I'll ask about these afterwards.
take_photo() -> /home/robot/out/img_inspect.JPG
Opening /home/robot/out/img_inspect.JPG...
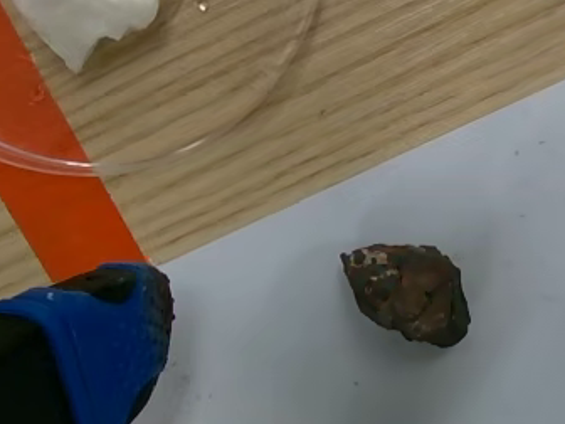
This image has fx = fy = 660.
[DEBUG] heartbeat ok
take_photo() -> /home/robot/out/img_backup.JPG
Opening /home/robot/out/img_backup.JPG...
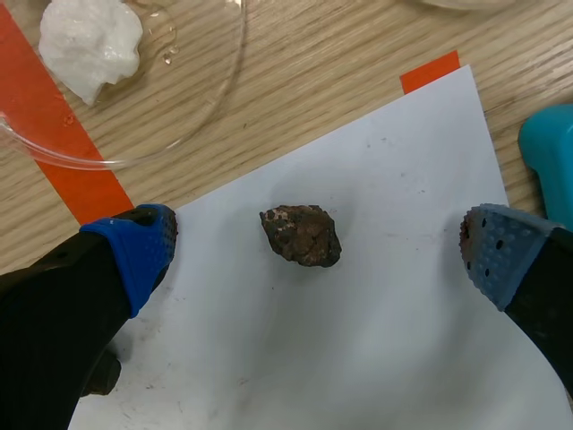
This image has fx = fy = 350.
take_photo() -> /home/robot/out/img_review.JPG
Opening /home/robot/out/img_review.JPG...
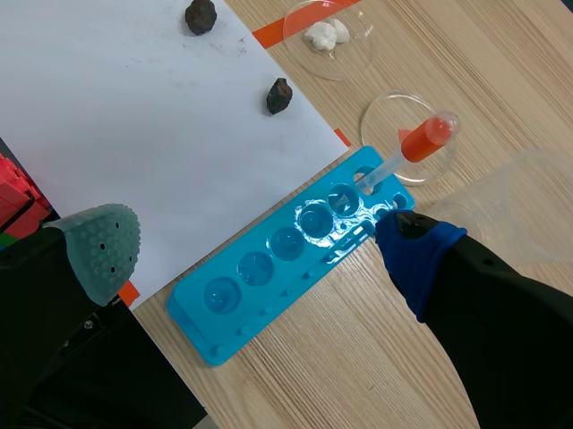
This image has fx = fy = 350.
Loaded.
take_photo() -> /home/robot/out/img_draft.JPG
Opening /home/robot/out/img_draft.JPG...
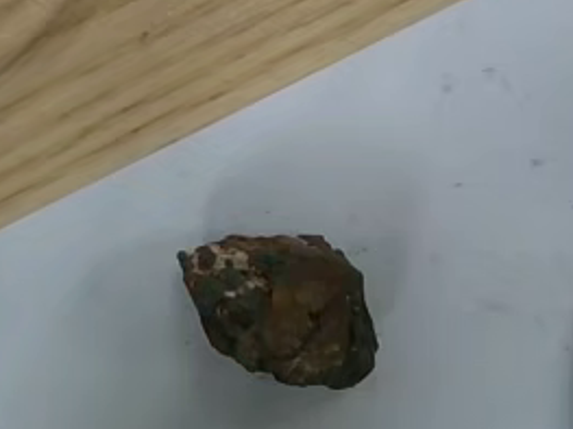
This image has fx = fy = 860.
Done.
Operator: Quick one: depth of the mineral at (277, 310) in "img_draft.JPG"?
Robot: ~4.0 inches
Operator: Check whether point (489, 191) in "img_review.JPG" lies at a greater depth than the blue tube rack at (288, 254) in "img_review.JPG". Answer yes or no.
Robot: Yes
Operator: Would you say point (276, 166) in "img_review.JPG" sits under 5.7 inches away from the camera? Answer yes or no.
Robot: No
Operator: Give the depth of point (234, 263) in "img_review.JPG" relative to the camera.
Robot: ~9.4 inches
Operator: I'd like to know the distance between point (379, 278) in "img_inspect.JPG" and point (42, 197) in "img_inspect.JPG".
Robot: ~2.8 inches
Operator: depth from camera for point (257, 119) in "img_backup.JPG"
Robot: ~4.4 inches
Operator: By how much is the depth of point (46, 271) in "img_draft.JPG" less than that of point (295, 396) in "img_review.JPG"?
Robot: 5.0 inches
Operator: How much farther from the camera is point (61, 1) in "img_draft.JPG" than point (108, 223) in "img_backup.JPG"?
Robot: 1.0 inches
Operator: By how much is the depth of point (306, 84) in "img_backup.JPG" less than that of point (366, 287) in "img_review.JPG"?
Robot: 6.6 inches
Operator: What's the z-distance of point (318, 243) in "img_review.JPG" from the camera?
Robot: ~10.1 inches
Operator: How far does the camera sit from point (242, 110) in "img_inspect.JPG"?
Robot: ~5.4 inches
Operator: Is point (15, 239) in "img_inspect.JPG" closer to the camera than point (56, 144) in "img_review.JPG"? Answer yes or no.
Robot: Yes
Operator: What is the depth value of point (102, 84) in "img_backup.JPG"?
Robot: ~3.9 inches
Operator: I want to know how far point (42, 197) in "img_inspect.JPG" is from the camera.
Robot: ~5.7 inches
